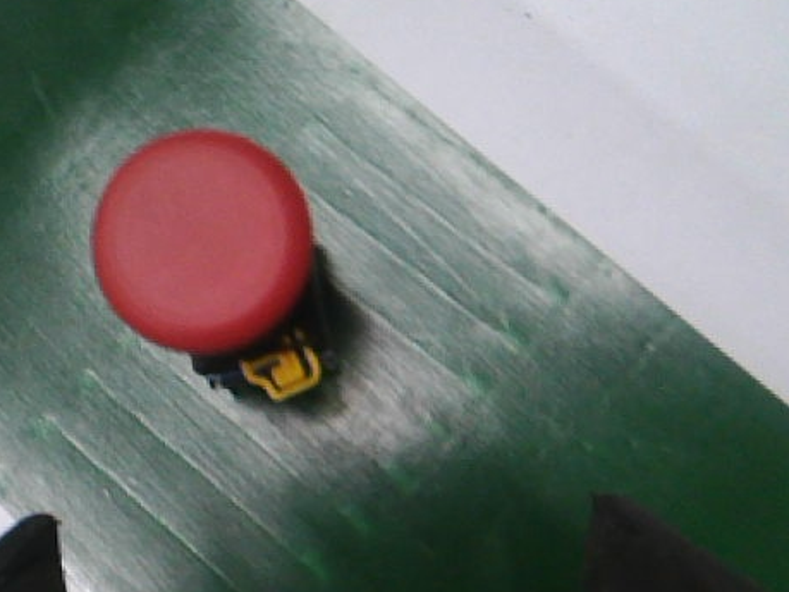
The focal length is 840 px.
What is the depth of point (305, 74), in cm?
21.9
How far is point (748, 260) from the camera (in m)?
0.268
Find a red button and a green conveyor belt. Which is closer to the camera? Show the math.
Red button: at (203, 226), depth ≈ 14.1 cm
Green conveyor belt: at (344, 567), depth ≈ 19.9 cm
Compare the depths: 14.1 < 19.9
Closer: red button
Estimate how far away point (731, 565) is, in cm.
19.1
